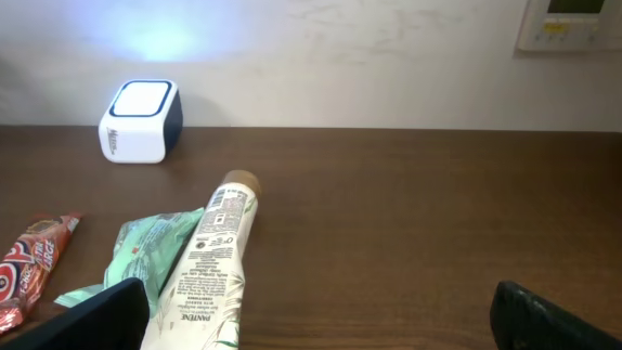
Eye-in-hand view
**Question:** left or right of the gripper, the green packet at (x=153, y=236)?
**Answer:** left

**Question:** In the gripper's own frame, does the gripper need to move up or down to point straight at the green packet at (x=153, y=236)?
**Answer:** down

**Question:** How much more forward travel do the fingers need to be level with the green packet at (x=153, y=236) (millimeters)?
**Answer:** 172

